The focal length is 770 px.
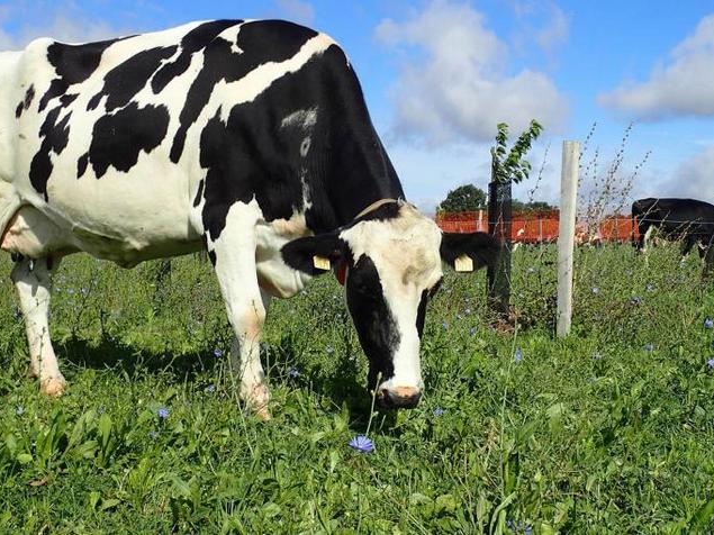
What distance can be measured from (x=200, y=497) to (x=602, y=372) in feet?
10.9

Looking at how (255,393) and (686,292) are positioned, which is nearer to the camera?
(255,393)

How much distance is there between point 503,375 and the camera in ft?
14.3

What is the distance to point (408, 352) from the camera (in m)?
3.70

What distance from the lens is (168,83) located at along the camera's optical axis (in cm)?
508

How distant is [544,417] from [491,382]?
74 centimetres

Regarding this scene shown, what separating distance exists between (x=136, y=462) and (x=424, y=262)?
1.65m

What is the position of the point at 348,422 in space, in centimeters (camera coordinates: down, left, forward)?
(79, 5, 393)

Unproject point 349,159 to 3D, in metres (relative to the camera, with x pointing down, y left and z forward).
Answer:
(-0.64, 0.05, 4.55)

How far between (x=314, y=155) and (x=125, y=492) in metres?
2.34

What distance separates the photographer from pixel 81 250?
228 inches

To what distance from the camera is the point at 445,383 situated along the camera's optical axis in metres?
4.31

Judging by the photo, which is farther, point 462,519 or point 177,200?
point 177,200

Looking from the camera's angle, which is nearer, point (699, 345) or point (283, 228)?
point (283, 228)

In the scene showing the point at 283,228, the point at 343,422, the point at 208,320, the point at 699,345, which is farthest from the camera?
the point at 208,320

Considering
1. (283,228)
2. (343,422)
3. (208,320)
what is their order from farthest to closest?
(208,320) → (283,228) → (343,422)

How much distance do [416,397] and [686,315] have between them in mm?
3992

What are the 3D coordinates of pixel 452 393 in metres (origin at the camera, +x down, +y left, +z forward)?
(0.69, -0.52, 4.20)

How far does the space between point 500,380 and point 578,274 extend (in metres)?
3.15

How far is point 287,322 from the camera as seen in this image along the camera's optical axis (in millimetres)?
6666

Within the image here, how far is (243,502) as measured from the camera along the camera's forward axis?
9.17 feet

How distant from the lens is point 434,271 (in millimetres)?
3929

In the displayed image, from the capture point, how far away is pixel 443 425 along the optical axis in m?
3.70
